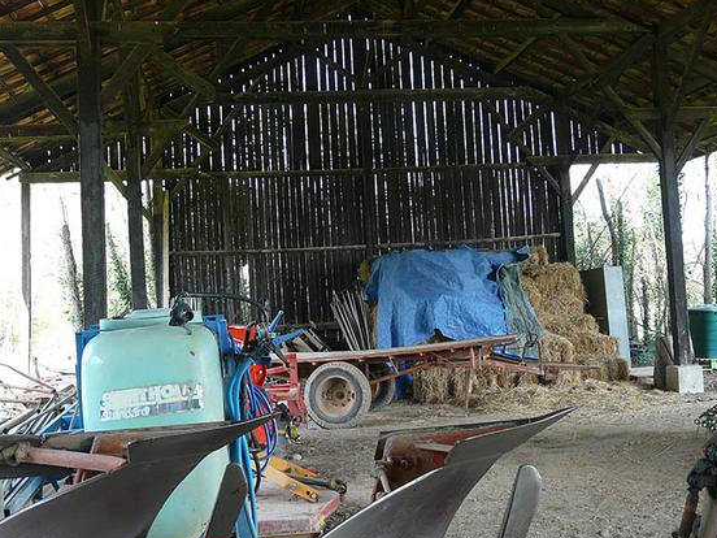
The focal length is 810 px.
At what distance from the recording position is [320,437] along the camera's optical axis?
8858 mm

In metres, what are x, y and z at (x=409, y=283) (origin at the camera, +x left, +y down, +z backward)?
(-0.77, 0.22, -12.17)

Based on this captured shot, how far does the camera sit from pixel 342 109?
1466 centimetres

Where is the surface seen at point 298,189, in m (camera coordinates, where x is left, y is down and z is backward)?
(1.08, -1.44, -14.59)

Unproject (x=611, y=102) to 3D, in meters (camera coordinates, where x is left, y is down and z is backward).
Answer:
(-3.75, -2.47, -11.80)

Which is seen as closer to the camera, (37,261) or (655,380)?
(655,380)

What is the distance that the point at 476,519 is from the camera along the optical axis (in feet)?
17.4

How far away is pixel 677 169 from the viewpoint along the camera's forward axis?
11.8m

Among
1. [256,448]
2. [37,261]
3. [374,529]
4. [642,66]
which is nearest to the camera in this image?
[374,529]

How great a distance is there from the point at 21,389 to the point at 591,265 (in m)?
13.5

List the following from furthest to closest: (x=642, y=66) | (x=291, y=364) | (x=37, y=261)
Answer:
(x=37, y=261)
(x=642, y=66)
(x=291, y=364)

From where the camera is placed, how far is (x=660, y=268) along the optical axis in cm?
1877

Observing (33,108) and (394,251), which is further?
(394,251)

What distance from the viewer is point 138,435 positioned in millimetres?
2415

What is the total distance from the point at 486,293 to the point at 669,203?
2.92m

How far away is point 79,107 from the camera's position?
7.08m

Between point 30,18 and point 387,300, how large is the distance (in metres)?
6.11

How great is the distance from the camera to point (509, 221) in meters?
14.8

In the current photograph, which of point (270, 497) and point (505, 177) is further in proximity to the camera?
point (505, 177)

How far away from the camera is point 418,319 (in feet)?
38.7

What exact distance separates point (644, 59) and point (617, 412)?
19.5ft

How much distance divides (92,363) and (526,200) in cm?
1243

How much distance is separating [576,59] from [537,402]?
221 inches
